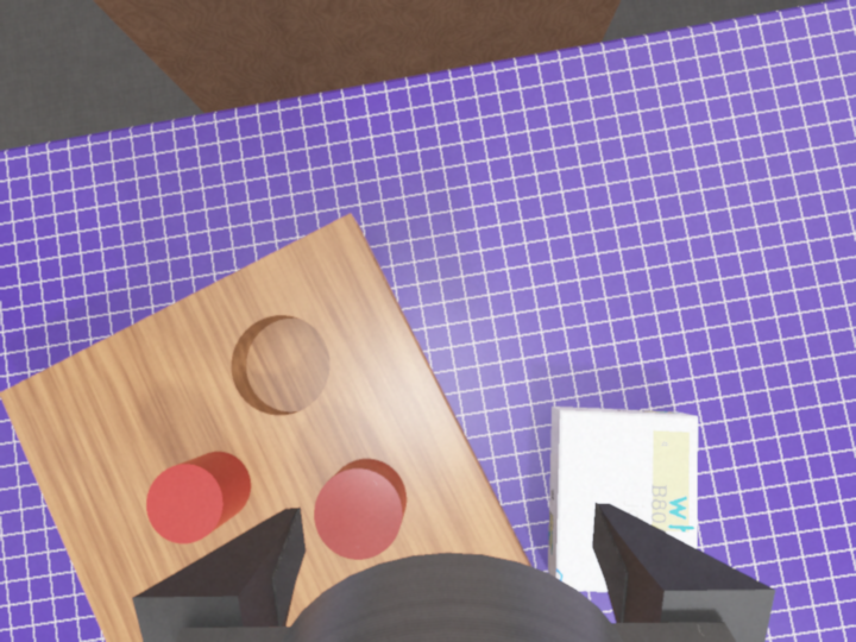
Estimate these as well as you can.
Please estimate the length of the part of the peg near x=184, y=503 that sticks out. 25 millimetres
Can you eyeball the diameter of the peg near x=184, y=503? 25 millimetres
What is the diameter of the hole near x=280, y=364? 38 millimetres
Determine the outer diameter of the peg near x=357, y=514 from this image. 29 millimetres
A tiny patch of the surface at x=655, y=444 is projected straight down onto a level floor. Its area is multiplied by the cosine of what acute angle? 0 degrees
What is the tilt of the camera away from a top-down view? 5 degrees
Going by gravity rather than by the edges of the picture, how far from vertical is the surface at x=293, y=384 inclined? 90 degrees
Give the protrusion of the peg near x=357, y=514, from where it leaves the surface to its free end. 20 millimetres
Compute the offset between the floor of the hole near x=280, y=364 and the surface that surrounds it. 15 millimetres
